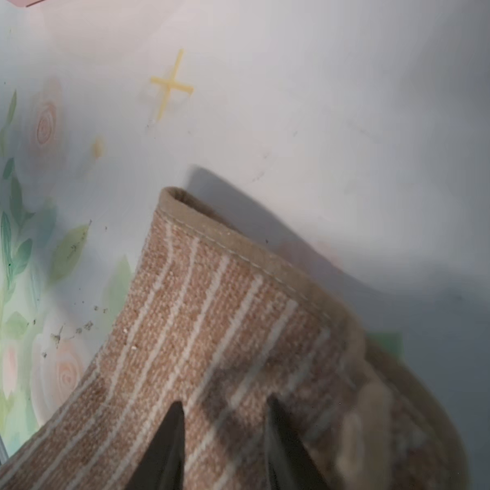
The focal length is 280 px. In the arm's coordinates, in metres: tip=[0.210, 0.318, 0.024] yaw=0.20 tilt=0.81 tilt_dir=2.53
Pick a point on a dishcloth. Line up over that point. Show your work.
Dishcloth: at (203, 330)
Going straight down, the gripper lands at: (220, 405)
Error right in the picture ≈ -0.008 m
Error up in the picture ≈ 0.023 m
Picture right, in the arm's axes = (cos(yaw), sin(yaw)) = (cos(0.20), sin(0.20)) = (0.980, 0.199)
Picture up, in the arm's axes = (-sin(yaw), cos(yaw)) = (-0.199, 0.980)
Move = error right × picture right + error up × picture up = -0.008 × (0.980, 0.199) + 0.023 × (-0.199, 0.980) = (-0.012, 0.021) m
Target = tip + move = (0.210, 0.318) + (-0.012, 0.021) = (0.198, 0.339) m
Length of the move = √((-0.012)² + 0.021²) = 0.024 m
Lined up before moving (within 0.02 m)? 0.024 ≥ 0.02, so no
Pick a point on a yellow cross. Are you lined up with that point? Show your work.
Yellow cross: at (170, 85)
Going straight down, the gripper lands at: (220, 405)
Error right in the picture ≈ -0.035 m
Error up in the picture ≈ 0.129 m
Picture right, in the arm's axes = (cos(yaw), sin(yaw)) = (cos(0.20), sin(0.20)) = (0.980, 0.199)
Picture up, in the arm's axes = (-sin(yaw), cos(yaw)) = (-0.199, 0.980)
Move = error right × picture right + error up × picture up = -0.035 × (0.980, 0.199) + 0.129 × (-0.199, 0.980) = (-0.060, 0.119) m
Target = tip + move = (0.210, 0.318) + (-0.060, 0.119) = (0.150, 0.437) m
Length of the move = √((-0.060)² + 0.119²) = 0.133 m
Lined up (within 0.02 m)? 0.133 ≥ 0.02, so no
